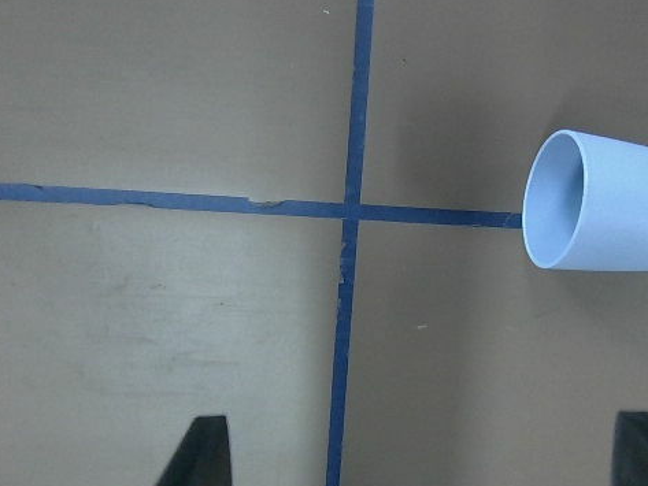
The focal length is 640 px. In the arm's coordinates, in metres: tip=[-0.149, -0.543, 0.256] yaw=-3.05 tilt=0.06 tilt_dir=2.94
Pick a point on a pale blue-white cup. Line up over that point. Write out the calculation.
Pale blue-white cup: pixel (611, 204)
Spot straight below the gripper: (377, 248)
Gap right in the picture ~ 0.117 m
Gap up in the picture ~ 0.033 m
Picture right, in the arm's axes = (cos(yaw), sin(yaw)) = (cos(-3.05), sin(-3.05)) = (-0.996, -0.091)
Picture up, in the arm's axes = (-sin(yaw), cos(yaw)) = (0.091, -0.996)
Move = gap right * picture right + gap up * picture up = 0.117 * (-0.996, -0.091) + 0.033 * (0.091, -0.996) = (-0.114, -0.044) m
Goal = tip + move = (-0.149, -0.543) + (-0.114, -0.044) = (-0.263, -0.587) m
Length of the move = sqrt((-0.114)**2 + (-0.044)**2) = 0.122 m
Lined up already (within 0.02 m)? 0.122 >= 0.02, so no
